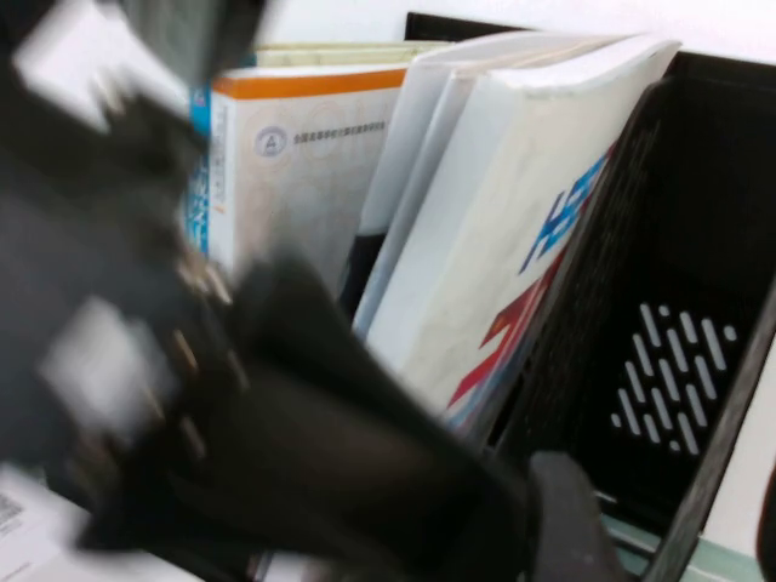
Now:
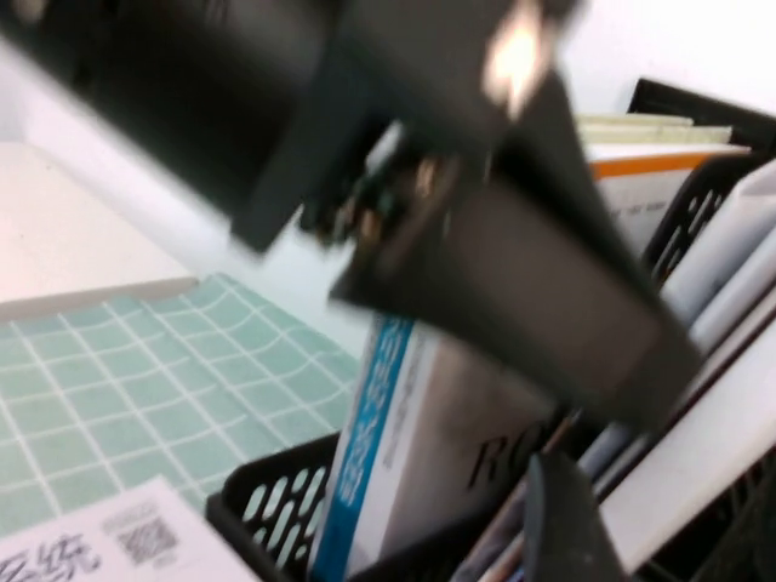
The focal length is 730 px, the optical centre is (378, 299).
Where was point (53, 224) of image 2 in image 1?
out of view
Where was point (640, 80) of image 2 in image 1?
[409, 14]
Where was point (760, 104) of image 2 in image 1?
[510, 19]
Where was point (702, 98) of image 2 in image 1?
[461, 21]
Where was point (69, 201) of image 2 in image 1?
out of view
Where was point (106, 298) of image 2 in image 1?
out of view
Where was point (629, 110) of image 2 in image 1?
[404, 42]
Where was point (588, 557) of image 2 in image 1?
on the gripper
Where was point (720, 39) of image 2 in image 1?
out of view
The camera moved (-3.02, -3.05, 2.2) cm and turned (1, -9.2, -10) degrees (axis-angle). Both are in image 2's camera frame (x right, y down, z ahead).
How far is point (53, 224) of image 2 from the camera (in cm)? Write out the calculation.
Same point in image 1: out of view, so can't triangulate
Estimated depth ≈ 91.1 cm
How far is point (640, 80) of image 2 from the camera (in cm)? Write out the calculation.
Same point in image 1: (409, 14)
Lens distortion: small
With the camera's turn undone = (409, 14) rotated by (-1, 9.2, 10) degrees = (576, 42)
Disparity in x = 576 - 640 = -64 px
Pixels from centre = 576 - 378 = 198 px
Depth = (focal length × move right - pixels from centre × move ahead) / disparity = (730 × (-3.02) - 198 × 2.2) / (-64) = (-2204.6 - 435.6) / (-64) = -2640.2 / (-64) = 41.3 cm
